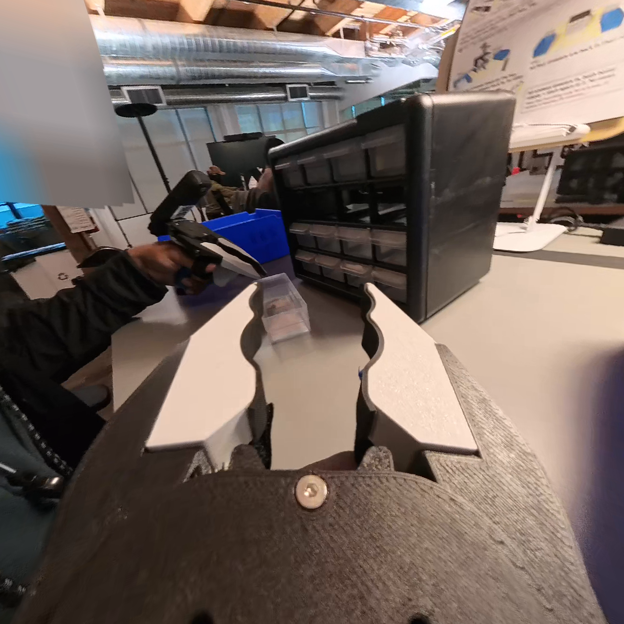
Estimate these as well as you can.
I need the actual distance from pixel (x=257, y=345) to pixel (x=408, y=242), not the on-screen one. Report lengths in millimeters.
Approximately 201 mm.
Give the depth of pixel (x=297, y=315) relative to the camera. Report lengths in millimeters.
I'd say 344 mm.
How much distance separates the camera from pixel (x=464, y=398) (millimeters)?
Depth: 75 mm.
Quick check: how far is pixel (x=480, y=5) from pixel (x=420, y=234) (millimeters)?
Around 580 mm, point to point.
